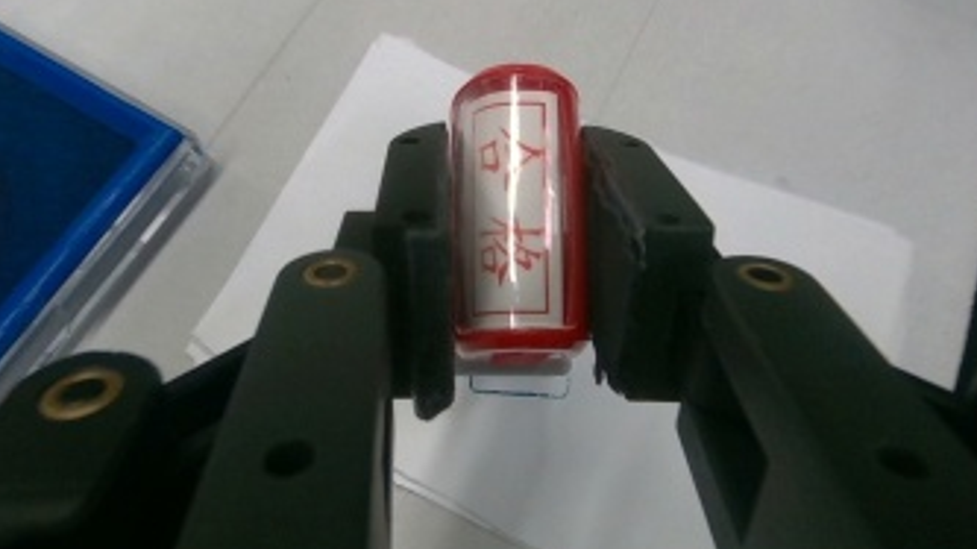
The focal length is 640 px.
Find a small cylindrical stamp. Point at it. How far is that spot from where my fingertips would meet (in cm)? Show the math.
Where the fingertips would meet: pixel (497, 213), depth ≈ 10.8 cm
Small cylindrical stamp: pixel (517, 248), depth ≈ 9.9 cm
Forward = object depth - fingertip depth = 9.9 - 10.8 = -0.9 cm
Right of the fingertips ≈ 0.3 cm
Down from the fingertips ≈ 0.6 cm
Total distance = √(forward² + right² + down²) = √((-0.9)² + 0.3² + 0.6²) = 1.1 cm
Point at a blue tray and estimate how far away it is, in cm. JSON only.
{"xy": [4, 157], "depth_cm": 15.6}
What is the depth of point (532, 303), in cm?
9.8
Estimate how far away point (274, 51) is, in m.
0.186
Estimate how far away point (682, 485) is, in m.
0.147
